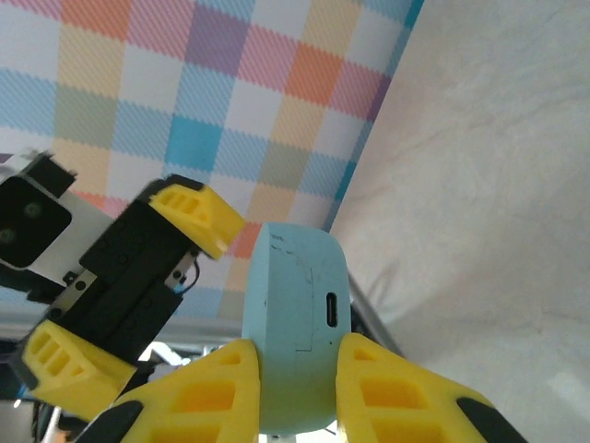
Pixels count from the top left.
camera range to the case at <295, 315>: 4 in
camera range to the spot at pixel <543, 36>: 15 in
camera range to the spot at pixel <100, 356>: 7 in
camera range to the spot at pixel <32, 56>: 21 in
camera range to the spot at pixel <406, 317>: 19 in
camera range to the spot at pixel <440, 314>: 17 in
